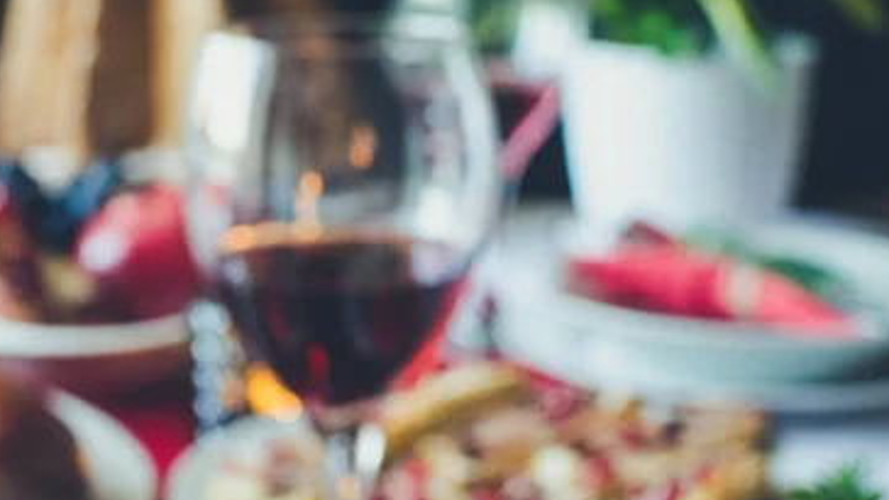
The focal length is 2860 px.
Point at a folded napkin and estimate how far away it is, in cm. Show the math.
Position in the image: (702, 286)
Edges: (567, 262), (856, 323)
Span in pixels = √((856 - 567)² + (323 - 262)²) = 295 px
Real span ≈ 15.6 cm
Depth = focal length × real span / span in pixels = 2860 × 15.6 / 295 = 151.2 cm
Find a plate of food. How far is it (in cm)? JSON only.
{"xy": [475, 491], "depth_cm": 126.8}
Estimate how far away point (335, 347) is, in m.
1.17
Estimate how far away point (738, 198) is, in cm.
164.0
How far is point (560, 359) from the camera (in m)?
1.50
